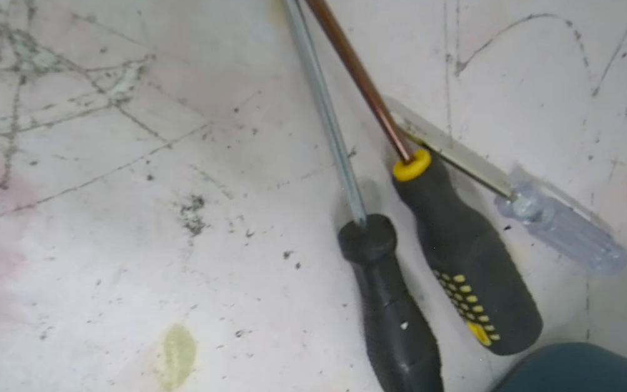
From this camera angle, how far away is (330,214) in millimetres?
164

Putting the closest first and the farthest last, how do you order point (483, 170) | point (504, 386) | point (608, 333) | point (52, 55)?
point (52, 55) < point (483, 170) < point (504, 386) < point (608, 333)

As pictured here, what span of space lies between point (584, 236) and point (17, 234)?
0.230m

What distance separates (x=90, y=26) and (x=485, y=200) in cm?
16.2

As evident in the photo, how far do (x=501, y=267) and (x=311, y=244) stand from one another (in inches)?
2.87

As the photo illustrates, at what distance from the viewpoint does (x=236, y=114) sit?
0.470ft

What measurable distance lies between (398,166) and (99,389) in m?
0.134

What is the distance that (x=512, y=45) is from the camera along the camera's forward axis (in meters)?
0.181

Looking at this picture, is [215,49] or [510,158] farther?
[510,158]

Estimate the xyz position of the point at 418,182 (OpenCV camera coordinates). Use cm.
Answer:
(3.7, -0.4, 16.0)

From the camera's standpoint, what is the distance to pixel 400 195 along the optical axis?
16.5 centimetres

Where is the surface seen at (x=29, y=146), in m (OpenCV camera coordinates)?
(-0.086, -0.014, 0.120)

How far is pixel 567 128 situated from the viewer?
200 millimetres

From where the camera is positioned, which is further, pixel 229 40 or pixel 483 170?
pixel 483 170

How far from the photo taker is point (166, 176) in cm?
13.7

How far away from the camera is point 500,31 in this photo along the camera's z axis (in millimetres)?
178

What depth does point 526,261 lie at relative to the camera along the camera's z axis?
207 millimetres

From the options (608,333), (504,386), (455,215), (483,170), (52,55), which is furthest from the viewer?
(608,333)

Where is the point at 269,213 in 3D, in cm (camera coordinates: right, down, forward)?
(-1.7, 0.7, 15.4)

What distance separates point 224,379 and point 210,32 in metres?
0.118

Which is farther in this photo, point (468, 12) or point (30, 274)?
point (468, 12)

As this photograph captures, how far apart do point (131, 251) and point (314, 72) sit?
0.085 meters

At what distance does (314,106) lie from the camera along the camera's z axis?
15.4 cm
